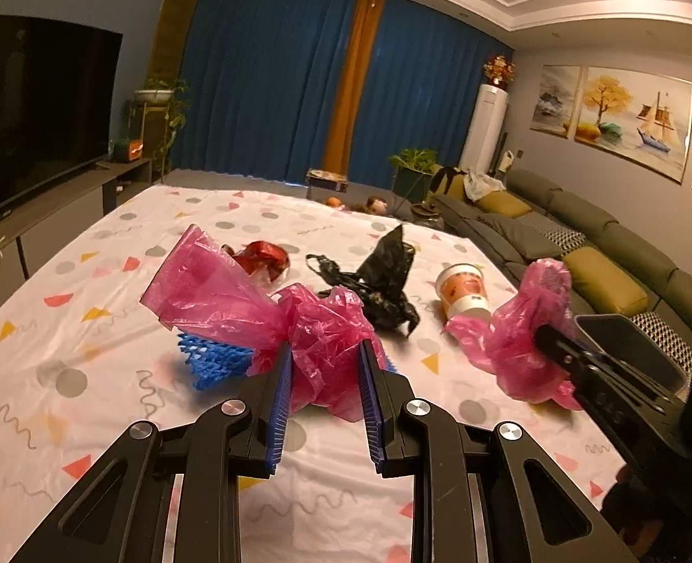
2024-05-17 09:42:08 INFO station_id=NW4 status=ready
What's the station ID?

NW4

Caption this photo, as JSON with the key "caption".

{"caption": "Robot grippers handling pink plastic bags over a cloth-covered table in a living room"}

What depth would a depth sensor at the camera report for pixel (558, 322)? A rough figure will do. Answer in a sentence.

I'd estimate 17 centimetres.

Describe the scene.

A black two-jawed gripper reaches over a table covered with a patterned white cloth, where crumpled plastic bags, a paper cup and other items lie. Another black gripper holds a pink bag at the right. Behind is a living room with a TV, blue curtains, a long sofa with cushions, plants and framed pictures.

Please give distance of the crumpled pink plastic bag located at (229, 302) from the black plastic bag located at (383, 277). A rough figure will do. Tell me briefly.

About 26 centimetres, straight-line.

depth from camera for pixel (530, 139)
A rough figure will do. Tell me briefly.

Looks like 252 centimetres.

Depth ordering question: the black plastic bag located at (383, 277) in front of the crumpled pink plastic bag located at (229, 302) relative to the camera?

nope

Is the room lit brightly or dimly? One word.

Dimly

